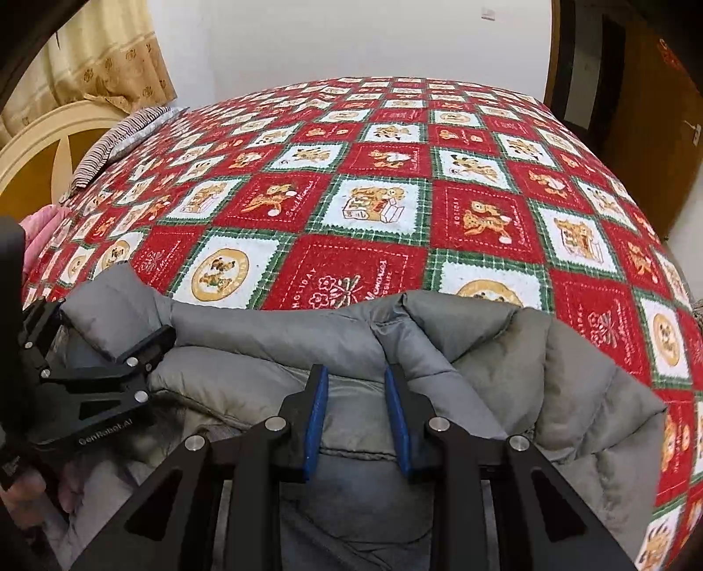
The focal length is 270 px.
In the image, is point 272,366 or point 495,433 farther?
point 272,366

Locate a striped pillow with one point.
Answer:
(119,140)

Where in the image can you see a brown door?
(637,109)

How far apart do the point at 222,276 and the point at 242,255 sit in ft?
0.074

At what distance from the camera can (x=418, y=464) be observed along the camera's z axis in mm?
61

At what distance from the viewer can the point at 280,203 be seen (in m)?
0.224

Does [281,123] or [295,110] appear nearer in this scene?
[281,123]

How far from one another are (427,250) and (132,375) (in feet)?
0.627

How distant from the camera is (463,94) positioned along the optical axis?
18.65 inches

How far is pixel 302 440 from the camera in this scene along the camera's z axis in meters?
0.069

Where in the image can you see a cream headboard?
[40, 145]

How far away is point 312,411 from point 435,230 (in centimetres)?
15.6

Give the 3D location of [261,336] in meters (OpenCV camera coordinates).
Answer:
(-0.042, 0.016, 0.119)

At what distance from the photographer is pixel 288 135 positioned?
34.4 cm

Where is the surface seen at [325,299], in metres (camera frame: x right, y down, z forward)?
(-0.016, -0.001, 0.160)

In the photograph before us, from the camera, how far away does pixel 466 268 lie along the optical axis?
16.5 centimetres

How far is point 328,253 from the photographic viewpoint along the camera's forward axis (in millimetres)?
182

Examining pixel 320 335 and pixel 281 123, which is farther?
pixel 281 123

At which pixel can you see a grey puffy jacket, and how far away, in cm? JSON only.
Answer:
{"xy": [505, 352], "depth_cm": 10.4}

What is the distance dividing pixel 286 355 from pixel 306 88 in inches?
34.59

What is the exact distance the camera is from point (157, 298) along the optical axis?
0.143 meters
